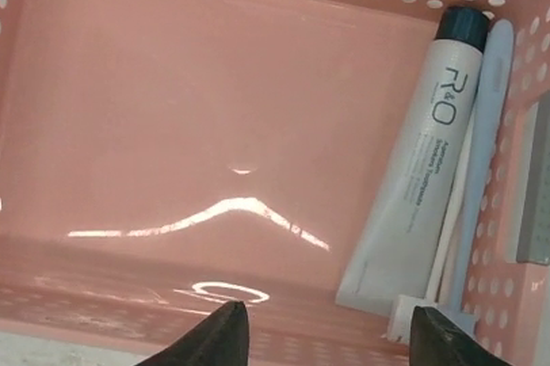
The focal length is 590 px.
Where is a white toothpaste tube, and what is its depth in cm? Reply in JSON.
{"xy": [388, 269], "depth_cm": 32.3}
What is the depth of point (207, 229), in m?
0.328
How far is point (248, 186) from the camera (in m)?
0.330
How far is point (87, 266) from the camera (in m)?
0.323
